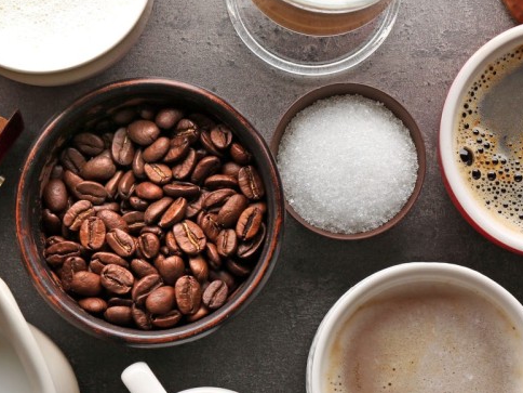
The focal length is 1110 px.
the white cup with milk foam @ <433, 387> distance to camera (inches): 16.7
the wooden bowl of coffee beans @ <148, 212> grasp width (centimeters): 10.0
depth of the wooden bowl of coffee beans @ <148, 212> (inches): 16.4
